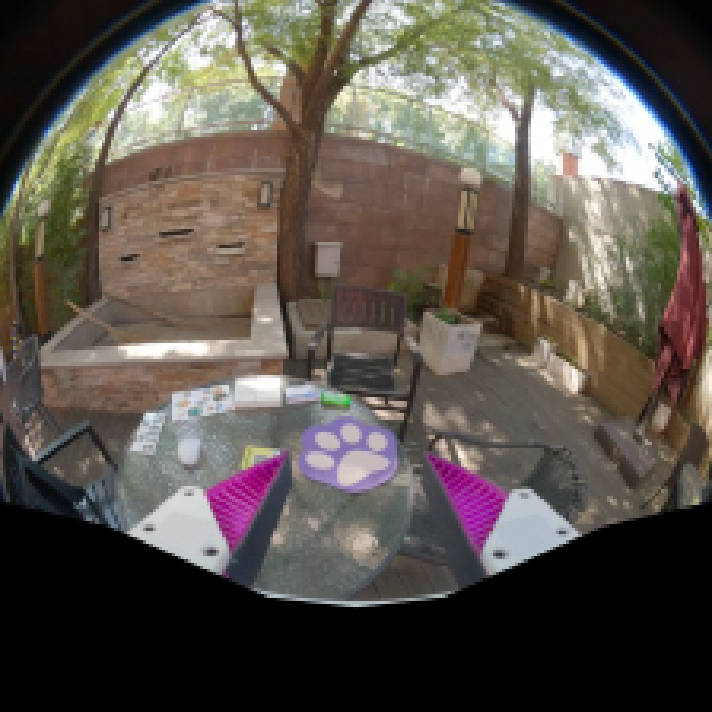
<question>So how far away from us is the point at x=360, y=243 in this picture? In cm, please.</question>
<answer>Depth: 364 cm.</answer>
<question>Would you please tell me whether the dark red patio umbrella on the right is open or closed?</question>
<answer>The dark red umbrella is closed.</answer>
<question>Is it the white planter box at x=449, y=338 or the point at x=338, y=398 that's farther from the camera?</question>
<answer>The white planter box at x=449, y=338, by depth.</answer>
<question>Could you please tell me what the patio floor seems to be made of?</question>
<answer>Wooden decking boards</answer>
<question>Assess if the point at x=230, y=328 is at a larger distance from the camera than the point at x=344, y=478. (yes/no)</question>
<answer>Yes.</answer>
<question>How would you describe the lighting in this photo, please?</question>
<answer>Daylight with dappled shade</answer>
